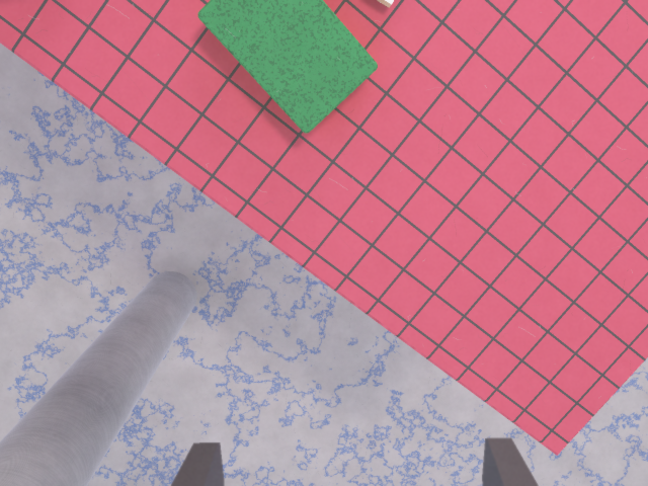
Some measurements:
(1) Where does the sponge at (292, 53) sit, left or right, with respect to the gripper?
A. right B. left
Solution: B.
(2) How far forward, along the gripper's axis, is the sponge at (292, 53) from the tips of the jaws?
A. 24.4 centimeters B. 35.0 centimeters
Solution: A.
(3) How far laterally do the gripper fingers have to travel to be aligned with the point at (446, 221)?
A. left: 6.3 centimeters B. right: 6.3 centimeters
Solution: B.
(4) Does aligning the hand with the point at (54, 69) involve moving right?
A. Yes B. No
Solution: B.
(5) Determine whether the point at (398, 189) is positioned to the right of the gripper in the frame.
A. No B. Yes
Solution: B.
(6) Distance from the jaw tips to the point at (446, 221) along the approach axis?
A. 57.8 centimeters B. 12.1 centimeters C. 26.4 centimeters
Solution: C.
